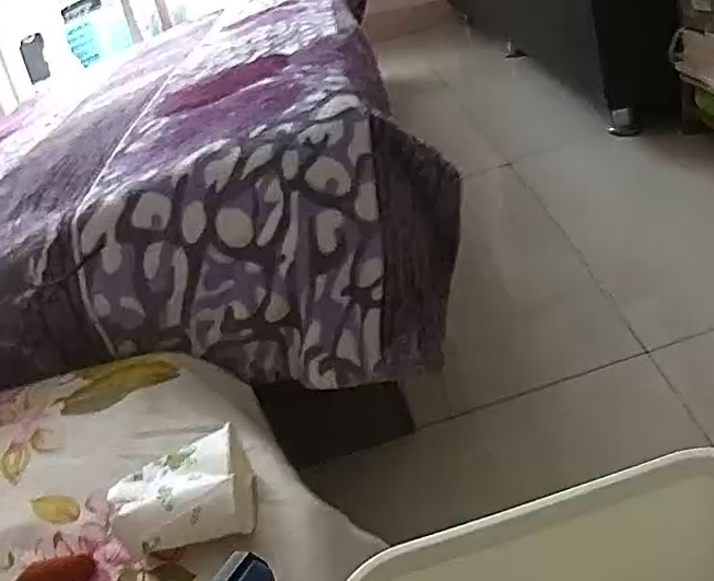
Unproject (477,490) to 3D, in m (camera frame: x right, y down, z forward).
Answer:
(0.114, 0.196, 0.635)

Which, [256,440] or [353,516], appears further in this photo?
[353,516]

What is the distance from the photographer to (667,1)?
1.00m

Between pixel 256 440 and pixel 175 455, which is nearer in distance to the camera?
pixel 175 455

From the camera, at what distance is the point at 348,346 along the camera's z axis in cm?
54.5

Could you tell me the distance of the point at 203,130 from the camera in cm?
66.2

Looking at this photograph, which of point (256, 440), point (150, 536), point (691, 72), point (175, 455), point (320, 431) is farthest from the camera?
point (691, 72)

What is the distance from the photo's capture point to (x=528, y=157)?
3.967 feet

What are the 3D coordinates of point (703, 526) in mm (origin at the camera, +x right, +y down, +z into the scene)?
(169, 118, 288)

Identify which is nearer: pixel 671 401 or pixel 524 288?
pixel 671 401

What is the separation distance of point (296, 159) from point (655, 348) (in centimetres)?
45.1

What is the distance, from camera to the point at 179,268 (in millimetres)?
566

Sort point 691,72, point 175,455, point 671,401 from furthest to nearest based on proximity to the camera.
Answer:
1. point 691,72
2. point 671,401
3. point 175,455

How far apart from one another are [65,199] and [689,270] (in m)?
0.76

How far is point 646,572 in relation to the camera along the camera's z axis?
303 millimetres

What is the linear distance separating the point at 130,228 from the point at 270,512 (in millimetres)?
320

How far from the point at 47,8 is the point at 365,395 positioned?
248.7cm

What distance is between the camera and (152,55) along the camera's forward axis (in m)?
1.40

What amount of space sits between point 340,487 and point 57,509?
0.36 m

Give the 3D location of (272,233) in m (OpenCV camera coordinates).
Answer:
(-0.070, -0.046, 0.547)

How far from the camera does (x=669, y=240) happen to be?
0.87 meters

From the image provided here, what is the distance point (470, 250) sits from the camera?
3.285 feet

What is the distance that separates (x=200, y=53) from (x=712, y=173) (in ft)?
2.94
